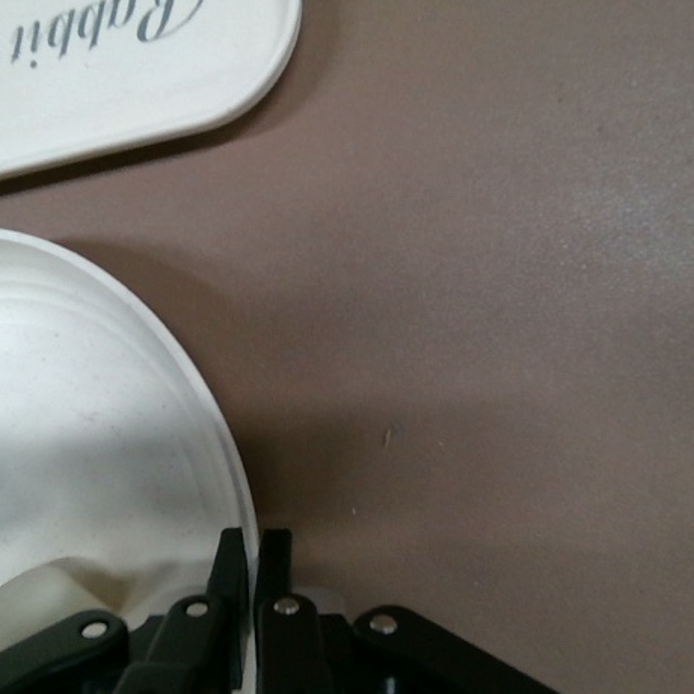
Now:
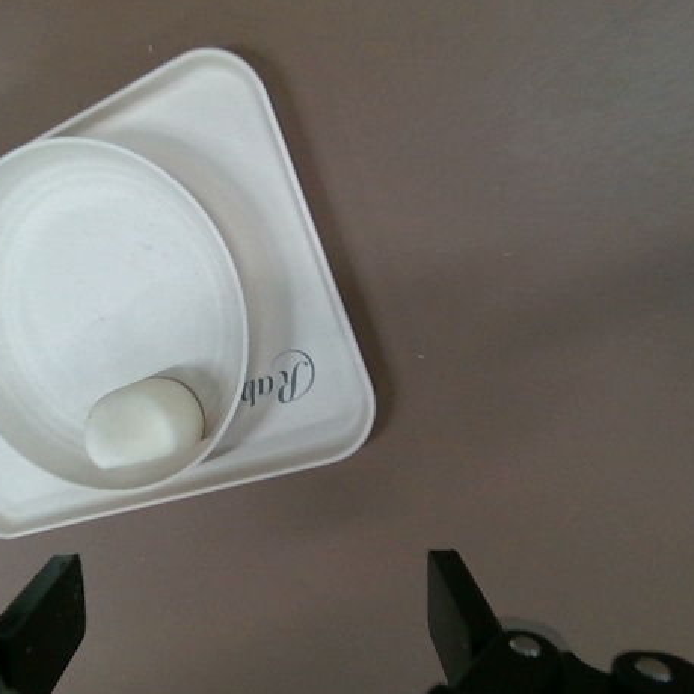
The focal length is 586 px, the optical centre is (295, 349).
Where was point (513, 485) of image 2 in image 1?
[528, 211]
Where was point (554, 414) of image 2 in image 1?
[632, 68]
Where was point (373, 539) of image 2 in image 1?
[242, 311]
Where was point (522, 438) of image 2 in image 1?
[562, 115]
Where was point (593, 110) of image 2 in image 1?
out of view
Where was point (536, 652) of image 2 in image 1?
on the gripper
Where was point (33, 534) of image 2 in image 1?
out of view
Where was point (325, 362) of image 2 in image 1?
out of view
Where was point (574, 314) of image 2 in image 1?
out of view
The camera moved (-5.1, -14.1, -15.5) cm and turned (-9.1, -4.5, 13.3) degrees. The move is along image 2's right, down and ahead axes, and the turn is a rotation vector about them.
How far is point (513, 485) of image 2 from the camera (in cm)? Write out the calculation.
Same point in image 1: (528, 211)
Lens distortion: small
Corrected for the turn = (528, 211) rotated by (9.1, 4.5, -13.3) degrees = (545, 40)
Parallax in y = 40 − 485 = -445 px
Pixels from centre = 40 − 349 = -309 px
Depth = (focal length × move down − pixels from centre × move ahead) / parallax = (586 × (-14.1) − (-309) × (-15.5)) / (-445) = (-8262.6 − 4789.5) / (-445) = -13052.1 / (-445) = 29.3 cm
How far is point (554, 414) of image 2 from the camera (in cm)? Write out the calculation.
Same point in image 1: (632, 68)
Lens distortion: small
Corrected for the turn = (632, 68) rotated by (9.1, 4.5, -13.3) degrees = (639, -166)
Parallax in y = -166 − 414 = -580 px
Pixels from centre = -166 − 349 = -515 px
Depth = (focal length × move down − pixels from centre × move ahead) / parallax = (586 × (-14.1) − (-515) × (-15.5)) / (-580) = (-8262.6 − 7982.5) / (-580) = -16245.1 / (-580) = 28.0 cm
